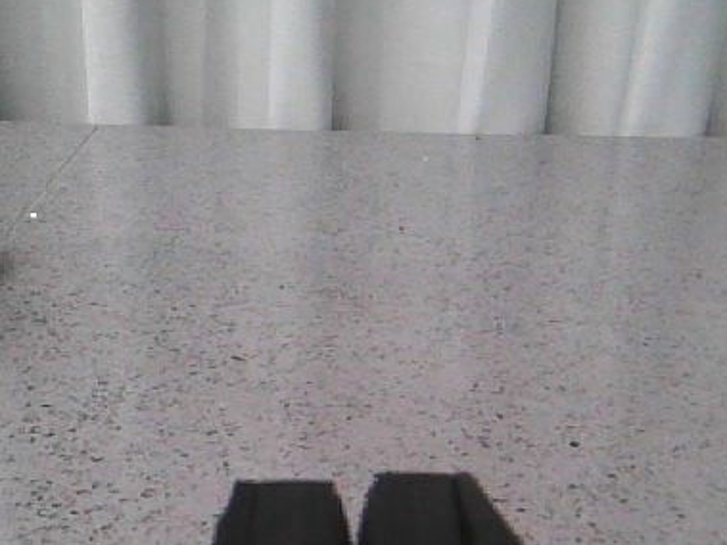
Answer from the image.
The surface at column 365, row 4 sits 0.694m from the camera.
The surface at column 257, row 273 lies at a distance from the surface at column 405, row 367 of about 0.108m.
In camera coordinates, the surface at column 257, row 273 has a depth of 0.437m.
